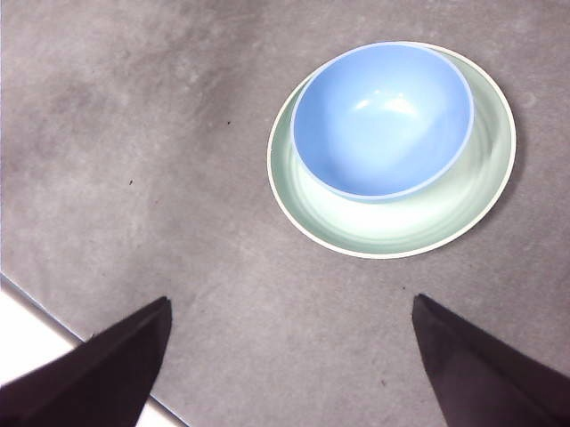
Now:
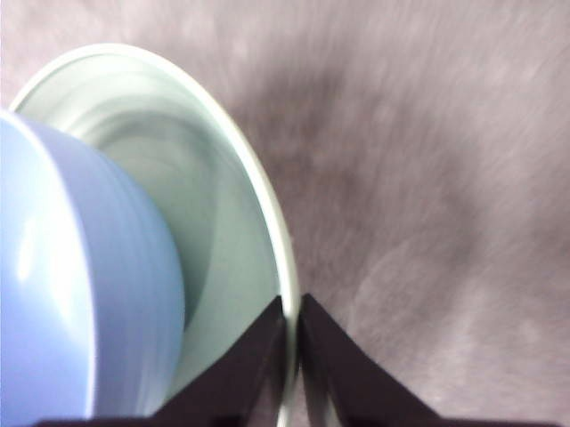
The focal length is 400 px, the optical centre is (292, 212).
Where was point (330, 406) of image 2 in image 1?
on the gripper
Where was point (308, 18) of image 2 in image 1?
out of view
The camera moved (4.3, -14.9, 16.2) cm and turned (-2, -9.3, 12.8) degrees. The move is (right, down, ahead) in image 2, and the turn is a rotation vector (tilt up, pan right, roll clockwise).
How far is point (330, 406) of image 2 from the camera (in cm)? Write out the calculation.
In image 1: it moves with the camera, so can't triangulate
Depth ≈ 7.7 cm
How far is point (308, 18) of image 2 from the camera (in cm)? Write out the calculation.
In image 1: out of view, so can't triangulate
Depth ≈ 26.7 cm
